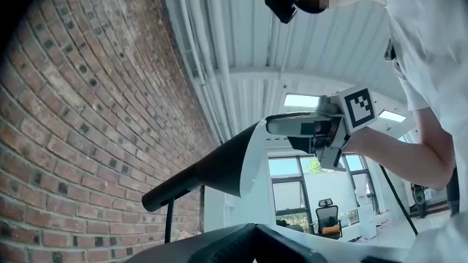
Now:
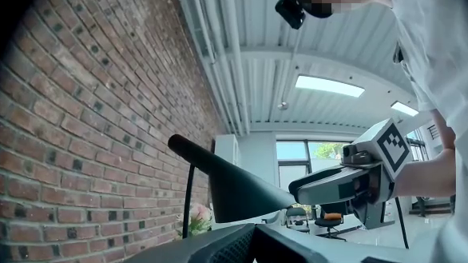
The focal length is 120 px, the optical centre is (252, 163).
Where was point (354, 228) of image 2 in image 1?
[354, 239]
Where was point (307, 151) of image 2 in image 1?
[300, 167]
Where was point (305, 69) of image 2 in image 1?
[293, 87]
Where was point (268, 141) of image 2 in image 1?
[261, 159]
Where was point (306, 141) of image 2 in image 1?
[298, 157]
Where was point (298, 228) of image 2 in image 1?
hidden
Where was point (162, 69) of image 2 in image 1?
[151, 90]
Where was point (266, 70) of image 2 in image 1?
[255, 90]
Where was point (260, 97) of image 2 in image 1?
[251, 117]
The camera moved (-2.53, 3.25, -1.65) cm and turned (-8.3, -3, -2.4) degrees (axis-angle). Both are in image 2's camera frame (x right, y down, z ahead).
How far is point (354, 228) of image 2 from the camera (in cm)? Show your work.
In image 1: (354, 239)
Lens distortion: too large to triangulate
Estimated depth ≈ 236.5 cm
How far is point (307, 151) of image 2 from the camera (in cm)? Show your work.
In image 1: (300, 167)
Lens distortion: small
Corrected for the turn = (300, 167) rotated by (8.3, 3, 2.4) degrees = (308, 152)
Parallax in x = 308 − 307 = 1 px, too small to triangulate
Estimated depth ≈ 323.8 cm
